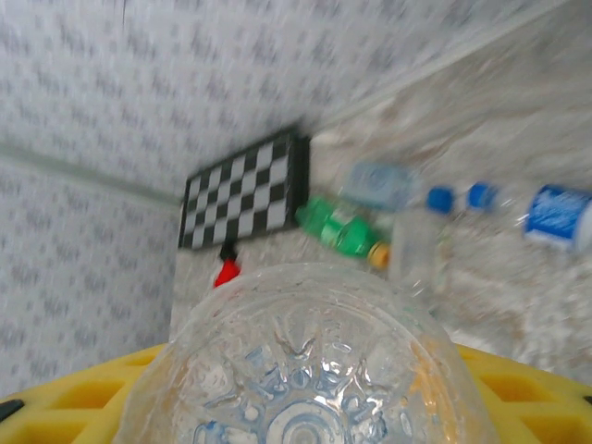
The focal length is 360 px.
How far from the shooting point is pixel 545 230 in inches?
12.85

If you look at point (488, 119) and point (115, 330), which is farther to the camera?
point (115, 330)

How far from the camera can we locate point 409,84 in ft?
1.75

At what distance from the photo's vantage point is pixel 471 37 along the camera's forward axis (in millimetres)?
490

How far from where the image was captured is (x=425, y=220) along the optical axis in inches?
15.97

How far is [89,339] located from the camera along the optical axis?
762 mm

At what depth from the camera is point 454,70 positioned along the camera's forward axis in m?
0.49

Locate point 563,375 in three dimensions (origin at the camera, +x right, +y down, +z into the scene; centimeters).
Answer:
(24.8, 14.2, 33.3)

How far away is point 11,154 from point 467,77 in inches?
33.45

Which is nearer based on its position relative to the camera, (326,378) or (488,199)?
(326,378)

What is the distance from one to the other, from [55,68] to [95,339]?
1.774 ft

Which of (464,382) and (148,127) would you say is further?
(148,127)

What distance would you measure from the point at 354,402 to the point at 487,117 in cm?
46.1

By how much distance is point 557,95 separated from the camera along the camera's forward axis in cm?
39.3

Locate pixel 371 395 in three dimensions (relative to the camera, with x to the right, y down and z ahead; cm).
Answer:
(1.5, 3.5, 7.3)

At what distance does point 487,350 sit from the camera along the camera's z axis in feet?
1.25

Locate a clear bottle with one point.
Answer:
[305,371]

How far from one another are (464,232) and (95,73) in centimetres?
58.0
